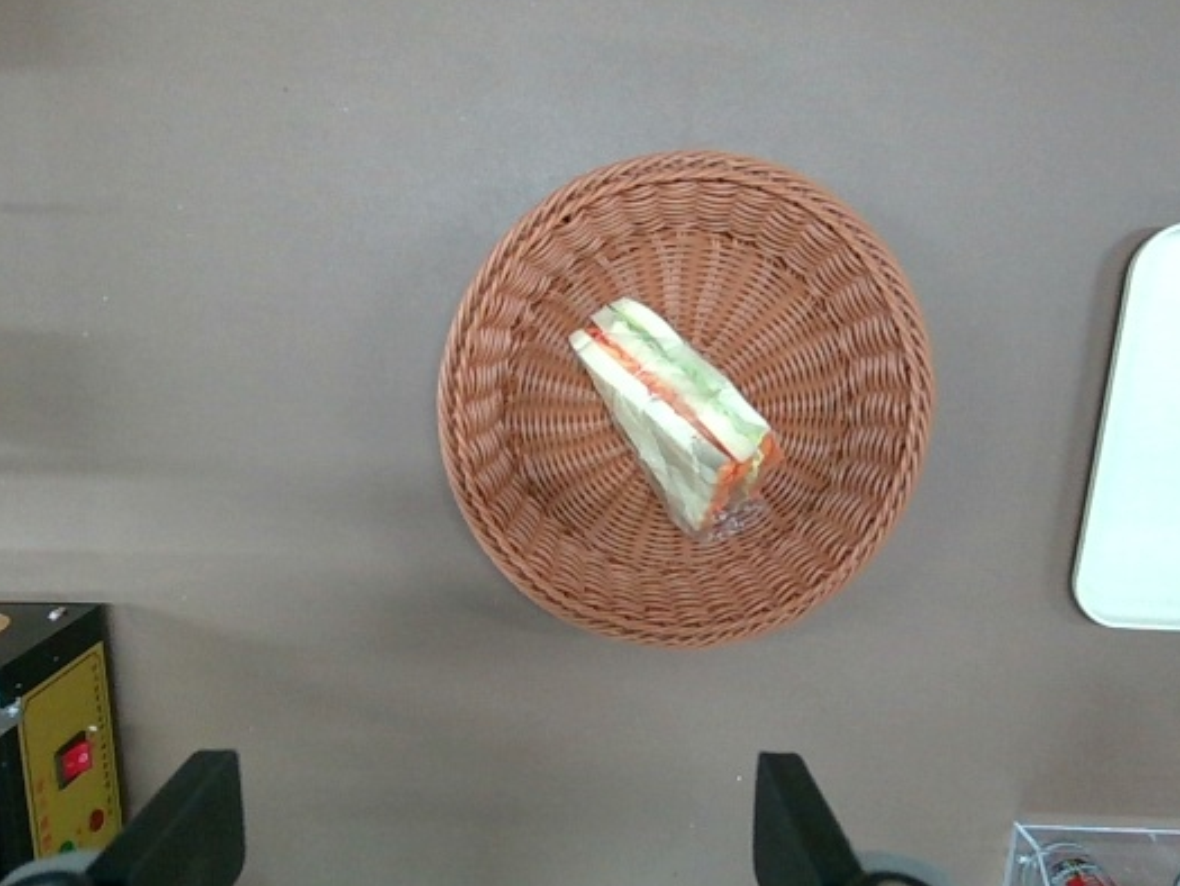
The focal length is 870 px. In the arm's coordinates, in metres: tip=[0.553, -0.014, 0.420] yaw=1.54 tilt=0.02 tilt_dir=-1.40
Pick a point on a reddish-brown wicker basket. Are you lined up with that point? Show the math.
Reddish-brown wicker basket: at (756, 261)
Going straight down, the gripper lands at: (559, 460)
Error right in the picture ≈ 0.123 m
Error up in the picture ≈ 0.124 m
Picture right, in the arm's axes = (cos(yaw), sin(yaw)) = (cos(1.54), sin(1.54)) = (0.031, 1.000)
Picture up, in the arm's axes = (-sin(yaw), cos(yaw)) = (-1.000, 0.031)
Move = error right * picture right + error up * picture up = 0.123 * (0.031, 1.000) + 0.124 * (-1.000, 0.031) = (-0.120, 0.127) m
Goal = tip + move = (0.553, -0.014) + (-0.120, 0.127) = (0.433, 0.113) m
Length of the move = sqrt((-0.120)^2 + 0.127^2) = 0.175 m
Lined up (within 0.02 m)? 0.175 >= 0.02, so no
